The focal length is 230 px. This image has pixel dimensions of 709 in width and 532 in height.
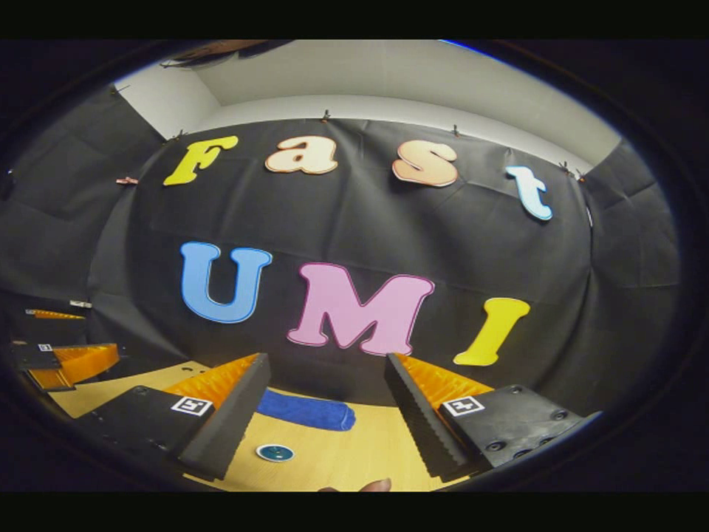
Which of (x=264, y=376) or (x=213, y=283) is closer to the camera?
(x=264, y=376)

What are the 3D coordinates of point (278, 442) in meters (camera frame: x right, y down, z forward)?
(-0.196, 0.562, 0.397)

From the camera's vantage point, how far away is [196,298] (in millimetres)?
617

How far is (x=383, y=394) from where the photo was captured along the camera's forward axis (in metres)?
0.619

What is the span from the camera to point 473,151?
1.928 feet

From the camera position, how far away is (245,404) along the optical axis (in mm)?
79

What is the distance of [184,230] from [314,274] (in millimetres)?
503

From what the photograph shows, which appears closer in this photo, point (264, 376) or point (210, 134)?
point (264, 376)

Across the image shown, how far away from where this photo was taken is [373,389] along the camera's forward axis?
0.618 metres

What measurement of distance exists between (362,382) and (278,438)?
34.4 centimetres

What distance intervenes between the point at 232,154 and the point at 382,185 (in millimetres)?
570

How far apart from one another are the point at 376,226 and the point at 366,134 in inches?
14.94

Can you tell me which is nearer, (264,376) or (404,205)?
(264,376)

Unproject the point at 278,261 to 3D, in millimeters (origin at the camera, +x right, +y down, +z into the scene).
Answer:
(-215, -18, 609)

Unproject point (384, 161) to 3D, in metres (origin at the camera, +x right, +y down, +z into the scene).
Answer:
(0.102, -0.367, 0.611)

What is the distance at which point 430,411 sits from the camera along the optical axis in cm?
6.9

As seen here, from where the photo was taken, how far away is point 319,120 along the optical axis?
61.3 cm

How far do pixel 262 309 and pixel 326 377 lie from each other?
0.314m

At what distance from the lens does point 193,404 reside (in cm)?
5.2

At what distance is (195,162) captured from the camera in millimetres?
566

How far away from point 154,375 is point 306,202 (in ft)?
3.104
